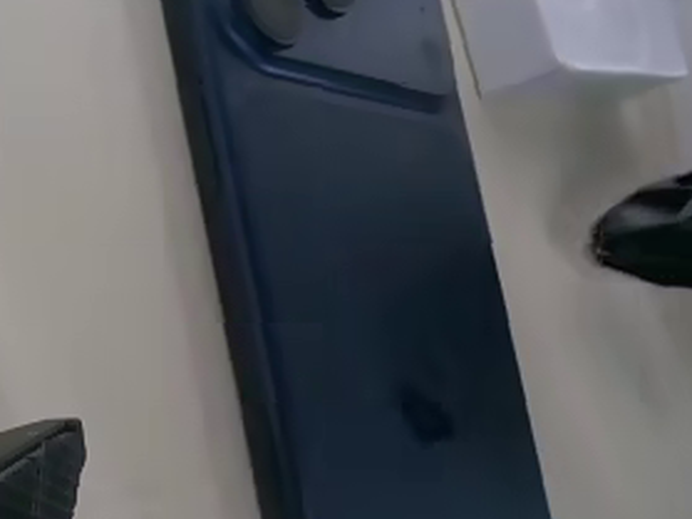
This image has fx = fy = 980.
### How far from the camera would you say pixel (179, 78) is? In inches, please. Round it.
6 in.

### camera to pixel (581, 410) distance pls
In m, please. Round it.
It's roughly 0.23 m from the lens.

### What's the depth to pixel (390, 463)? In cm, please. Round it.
Pixel (390, 463) sits about 17 cm away.

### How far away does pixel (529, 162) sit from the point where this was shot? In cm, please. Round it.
Somewhere near 24 cm.

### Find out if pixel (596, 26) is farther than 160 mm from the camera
yes

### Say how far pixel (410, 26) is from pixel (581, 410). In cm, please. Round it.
Somewhere around 9 cm.

